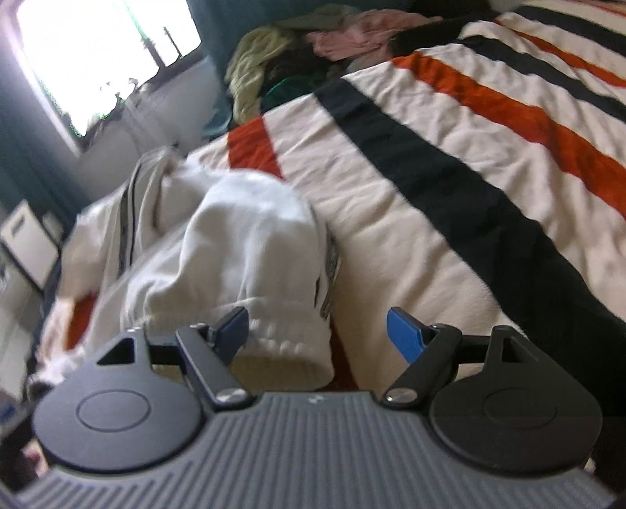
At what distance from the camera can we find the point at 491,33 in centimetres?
47.5

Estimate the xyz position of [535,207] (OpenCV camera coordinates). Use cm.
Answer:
(20.2, -3.6, 21.8)

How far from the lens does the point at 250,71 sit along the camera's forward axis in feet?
3.723

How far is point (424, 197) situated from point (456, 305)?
0.127 metres

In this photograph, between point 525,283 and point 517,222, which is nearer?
point 525,283

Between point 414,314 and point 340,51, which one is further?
point 340,51

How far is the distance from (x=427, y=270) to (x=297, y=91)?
1129 mm

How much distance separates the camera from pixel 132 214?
38.2 centimetres

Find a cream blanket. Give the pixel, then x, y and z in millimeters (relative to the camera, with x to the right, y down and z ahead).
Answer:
(450,165), at (149, -92, 302)

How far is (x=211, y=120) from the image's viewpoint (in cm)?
140.7

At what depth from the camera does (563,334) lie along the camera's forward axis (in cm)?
14.3

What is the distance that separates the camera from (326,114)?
50.3 centimetres

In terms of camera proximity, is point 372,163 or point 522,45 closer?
point 372,163

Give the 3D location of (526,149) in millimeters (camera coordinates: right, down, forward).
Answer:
(246, -115, 271)

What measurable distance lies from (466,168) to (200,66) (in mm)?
1659

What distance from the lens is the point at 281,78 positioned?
112.0 centimetres

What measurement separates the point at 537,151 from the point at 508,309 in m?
0.214

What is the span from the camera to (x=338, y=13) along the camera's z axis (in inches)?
44.53
